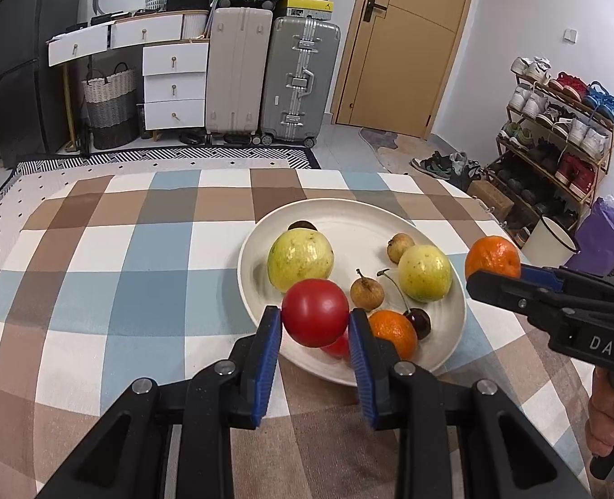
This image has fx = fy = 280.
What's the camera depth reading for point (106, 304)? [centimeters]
It's roughly 18.0 centimeters from the lens.
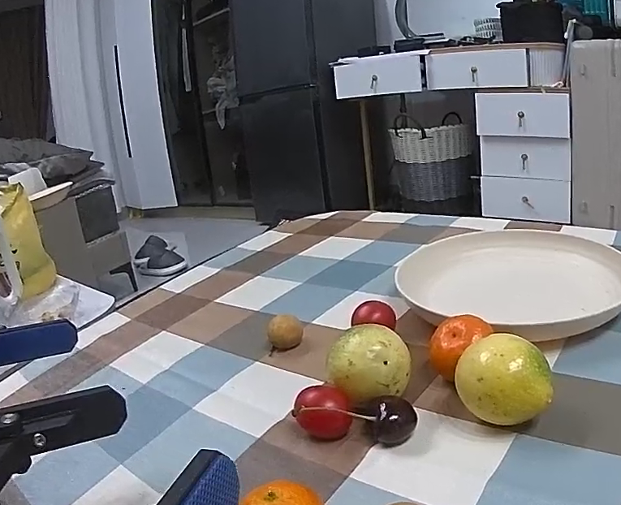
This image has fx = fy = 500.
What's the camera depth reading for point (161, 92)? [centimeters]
It's roughly 296.9 centimeters from the lens.
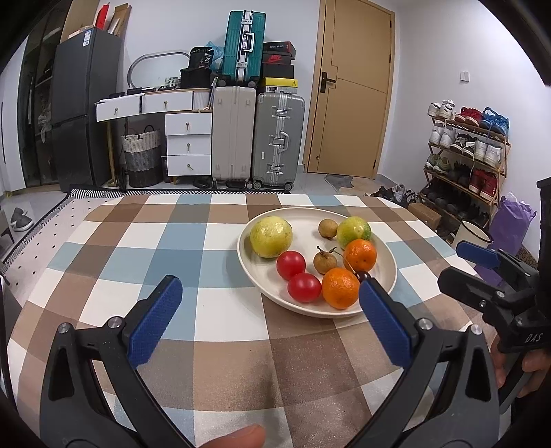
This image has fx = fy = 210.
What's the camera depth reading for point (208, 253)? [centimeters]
It's roughly 25.5 centimeters from the lens.
